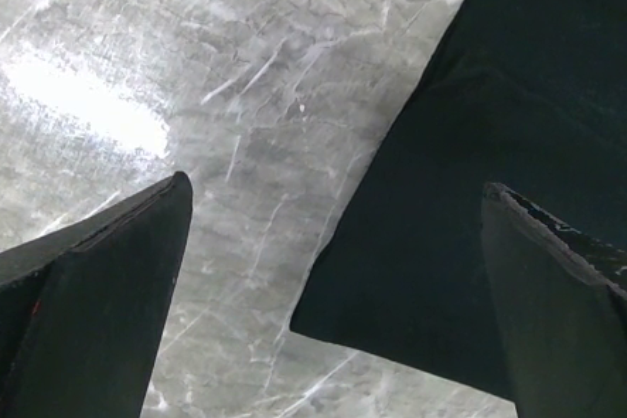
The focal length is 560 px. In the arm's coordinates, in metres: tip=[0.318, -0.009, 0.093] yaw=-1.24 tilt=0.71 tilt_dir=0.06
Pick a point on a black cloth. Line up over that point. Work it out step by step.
Black cloth: pixel (617, 77)
Where the gripper would land: (298, 131)
Gap right in the image ≈ 0.141 m
Gap up in the image ≈ 0.022 m
Image right, in the arm's axes = (cos(yaw), sin(yaw)) = (cos(-1.24), sin(-1.24)) = (0.325, -0.946)
Image up, in the arm's axes = (-sin(yaw), cos(yaw)) = (0.946, 0.325)
Move = gap right × image right + gap up × image up = 0.141 × (0.325, -0.946) + 0.022 × (0.946, 0.325) = (0.067, -0.126) m
New position = tip + move = (0.318, -0.009) + (0.067, -0.126) = (0.385, -0.135) m
Length of the move = √(0.067² + (-0.126)²) = 0.143 m
Lined up to begin with (within 0.02 m)? 0.143 ≥ 0.02, so no
